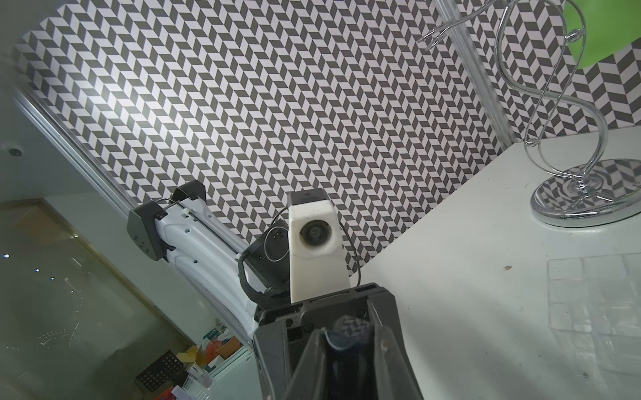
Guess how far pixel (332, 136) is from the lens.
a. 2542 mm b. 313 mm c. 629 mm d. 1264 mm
c. 629 mm
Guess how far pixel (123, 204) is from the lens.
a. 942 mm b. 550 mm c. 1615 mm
b. 550 mm
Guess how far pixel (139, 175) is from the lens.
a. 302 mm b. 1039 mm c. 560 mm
c. 560 mm
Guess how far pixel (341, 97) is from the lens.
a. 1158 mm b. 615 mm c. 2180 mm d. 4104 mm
b. 615 mm
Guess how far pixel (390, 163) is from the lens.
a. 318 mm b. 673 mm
b. 673 mm
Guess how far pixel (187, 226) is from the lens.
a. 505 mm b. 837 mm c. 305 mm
c. 305 mm
